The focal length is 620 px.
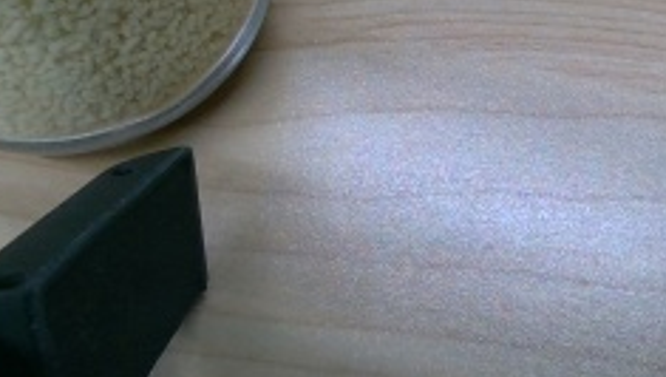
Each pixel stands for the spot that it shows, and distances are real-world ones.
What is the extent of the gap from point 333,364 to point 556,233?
31 mm

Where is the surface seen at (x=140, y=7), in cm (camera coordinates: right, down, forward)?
(-2.0, -1.9, 6.6)

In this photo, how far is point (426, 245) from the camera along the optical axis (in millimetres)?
76

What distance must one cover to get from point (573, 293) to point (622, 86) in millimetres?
31

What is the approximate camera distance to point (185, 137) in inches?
3.41

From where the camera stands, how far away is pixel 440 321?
0.073 m

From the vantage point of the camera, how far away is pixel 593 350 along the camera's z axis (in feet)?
0.227

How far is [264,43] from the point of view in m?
0.092

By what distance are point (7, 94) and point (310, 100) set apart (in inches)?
1.40

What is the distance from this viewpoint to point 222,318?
0.250 ft

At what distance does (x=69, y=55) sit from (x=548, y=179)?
0.057 metres

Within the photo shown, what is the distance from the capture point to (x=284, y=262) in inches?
3.07

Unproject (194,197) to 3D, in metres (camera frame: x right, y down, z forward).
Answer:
(-0.014, 0.001, 0.066)

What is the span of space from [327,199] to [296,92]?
0.017 meters

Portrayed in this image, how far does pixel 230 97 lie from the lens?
8.8 centimetres

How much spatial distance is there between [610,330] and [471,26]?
0.047 metres

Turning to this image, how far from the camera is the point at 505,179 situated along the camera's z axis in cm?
7.9

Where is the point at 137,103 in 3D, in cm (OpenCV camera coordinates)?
(-2.2, -1.0, 7.5)
